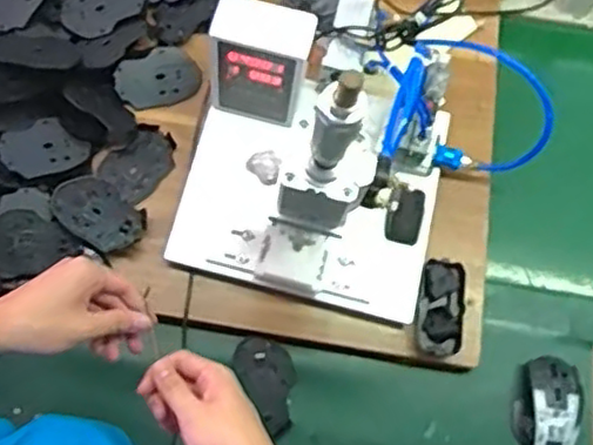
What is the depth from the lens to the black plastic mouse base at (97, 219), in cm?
92.6
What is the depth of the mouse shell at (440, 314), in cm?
88.5
